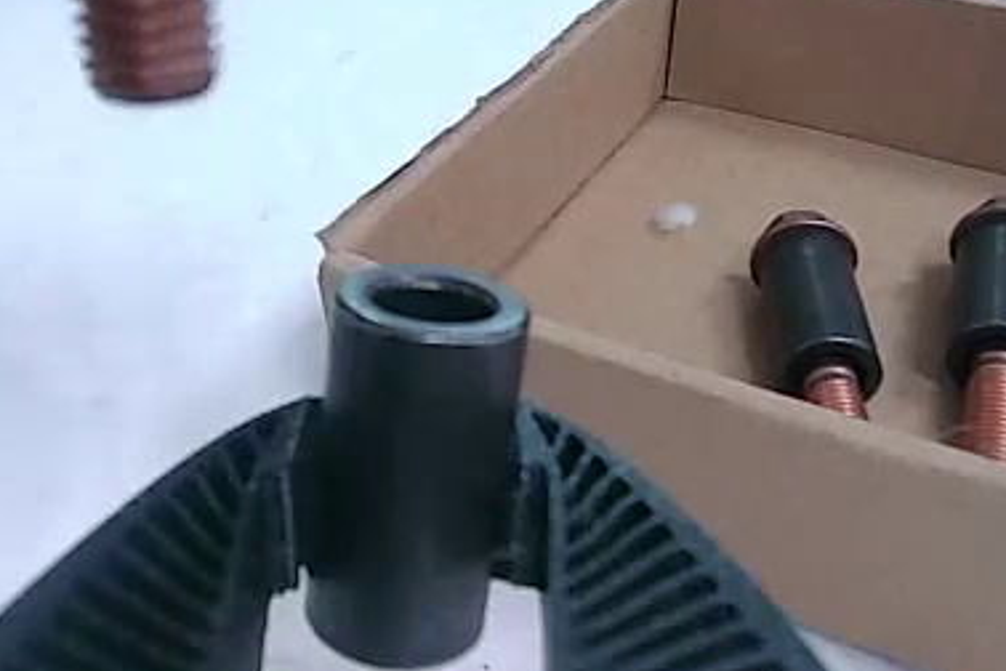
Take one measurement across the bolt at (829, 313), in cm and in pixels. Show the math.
Real size ≈ 1.5 cm
Edge pixels: (776, 325), (862, 306)
Size in the image = √((862 - 776)² + (325 - 306)²) = 88 px
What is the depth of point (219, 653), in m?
0.10
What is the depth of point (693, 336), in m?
0.24
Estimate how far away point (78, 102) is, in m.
0.36
